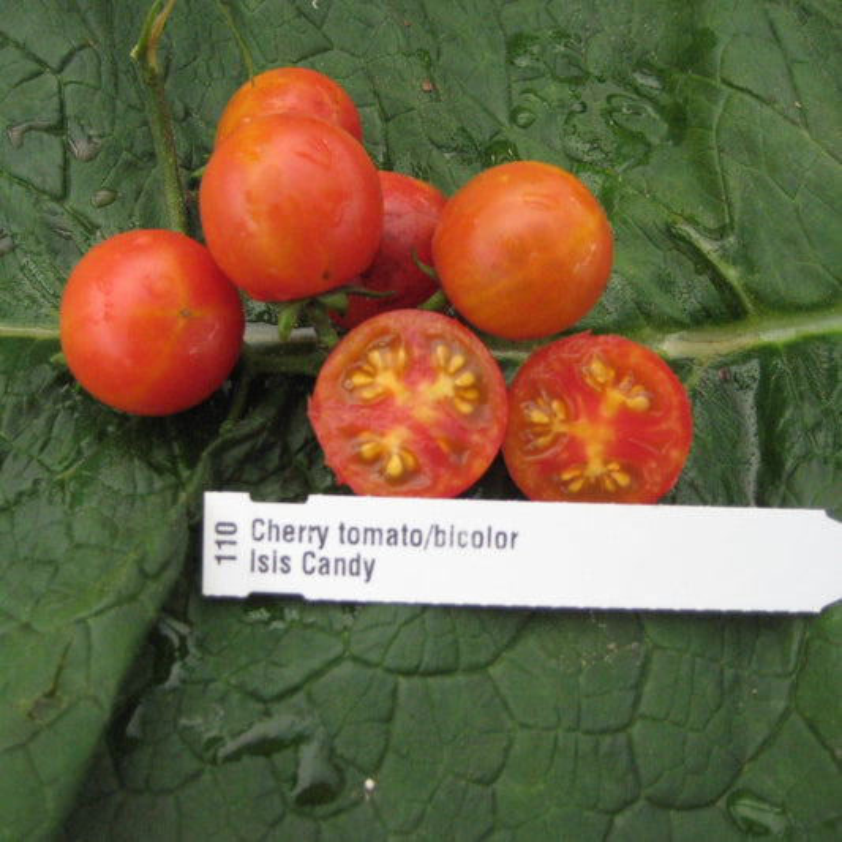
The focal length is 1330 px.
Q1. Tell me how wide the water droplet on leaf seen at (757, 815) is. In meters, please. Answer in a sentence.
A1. The span of the water droplet on leaf seen at (757, 815) from edge to edge is 0.006 m.

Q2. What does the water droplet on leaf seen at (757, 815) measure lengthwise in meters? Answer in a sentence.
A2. The object referred to as the water droplet on leaf seen at (757, 815) is roughly 0.010 m long.

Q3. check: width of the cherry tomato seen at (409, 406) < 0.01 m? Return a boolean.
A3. false

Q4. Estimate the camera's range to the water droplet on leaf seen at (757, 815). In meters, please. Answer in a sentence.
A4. The depth of the water droplet on leaf seen at (757, 815) is 0.209 m.

